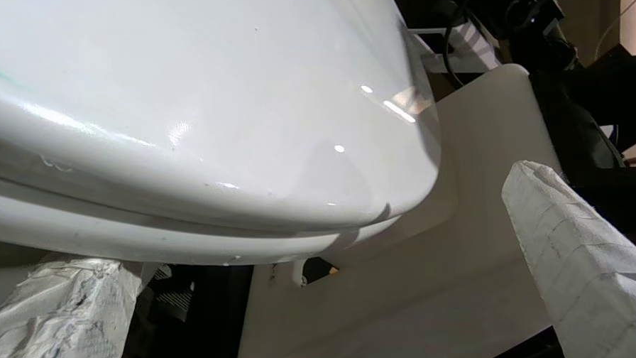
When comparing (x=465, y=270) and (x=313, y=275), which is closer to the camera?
(x=465, y=270)

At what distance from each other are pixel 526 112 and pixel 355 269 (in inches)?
5.25

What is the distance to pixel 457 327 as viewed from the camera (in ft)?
0.889

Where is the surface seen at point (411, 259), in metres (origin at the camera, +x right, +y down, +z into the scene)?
(0.053, 0.046, 0.267)

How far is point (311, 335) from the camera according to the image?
29.6 centimetres

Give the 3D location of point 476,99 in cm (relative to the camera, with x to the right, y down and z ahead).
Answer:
(9.7, -4.8, 29.2)

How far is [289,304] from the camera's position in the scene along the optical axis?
32.5cm

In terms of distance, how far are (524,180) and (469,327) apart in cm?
17.1

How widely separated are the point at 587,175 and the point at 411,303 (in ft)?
0.352

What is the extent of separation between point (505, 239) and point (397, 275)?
65mm

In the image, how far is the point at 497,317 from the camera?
0.862 feet

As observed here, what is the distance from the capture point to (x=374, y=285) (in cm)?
27.9

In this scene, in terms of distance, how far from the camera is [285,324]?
0.317 m

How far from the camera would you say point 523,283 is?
239mm

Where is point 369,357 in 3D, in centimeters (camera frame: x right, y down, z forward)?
(3.4, 11.8, 30.4)

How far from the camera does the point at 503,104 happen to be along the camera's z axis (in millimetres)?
275

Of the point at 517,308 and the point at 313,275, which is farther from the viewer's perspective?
the point at 313,275

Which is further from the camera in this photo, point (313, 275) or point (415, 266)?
point (313, 275)

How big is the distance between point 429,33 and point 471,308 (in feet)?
1.175

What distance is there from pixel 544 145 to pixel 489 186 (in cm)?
3.3

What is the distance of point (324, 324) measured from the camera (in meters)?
0.293
